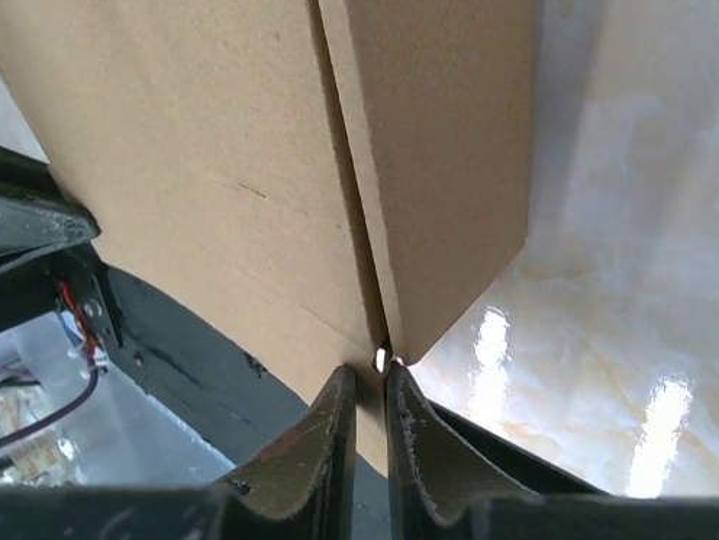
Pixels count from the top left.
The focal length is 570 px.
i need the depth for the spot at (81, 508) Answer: The camera is separated from the spot at (81, 508) by 3.3 cm.
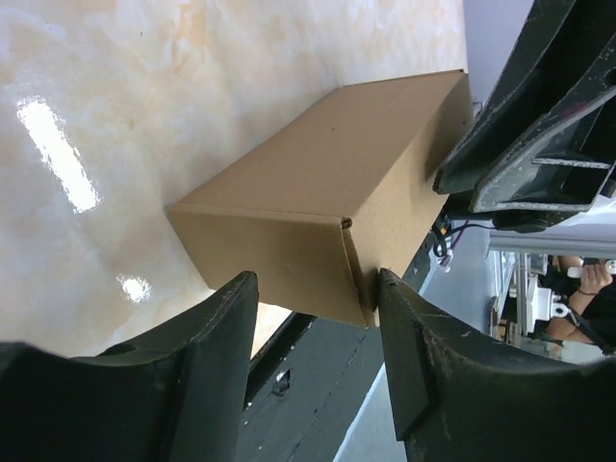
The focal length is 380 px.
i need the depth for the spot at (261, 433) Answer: The camera is separated from the spot at (261, 433) by 23.2 cm.
